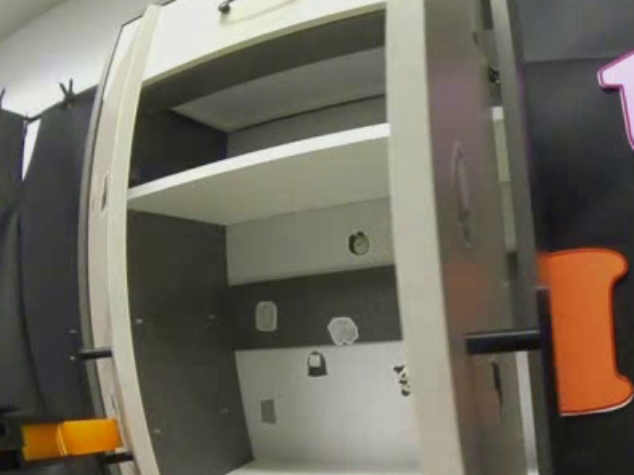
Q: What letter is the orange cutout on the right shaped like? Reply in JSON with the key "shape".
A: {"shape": "I"}
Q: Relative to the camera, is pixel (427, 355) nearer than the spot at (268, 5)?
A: Yes
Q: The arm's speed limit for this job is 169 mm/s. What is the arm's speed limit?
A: The arm's speed limit is 169 mm/s.
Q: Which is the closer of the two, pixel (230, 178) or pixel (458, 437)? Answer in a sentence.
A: Pixel (458, 437) sits closer.
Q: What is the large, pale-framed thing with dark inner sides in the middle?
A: It is an open cabinet with a shelf inside.
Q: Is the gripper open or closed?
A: I can't tell, because the gripper's fingers can't be seen clearly enough in this photo.
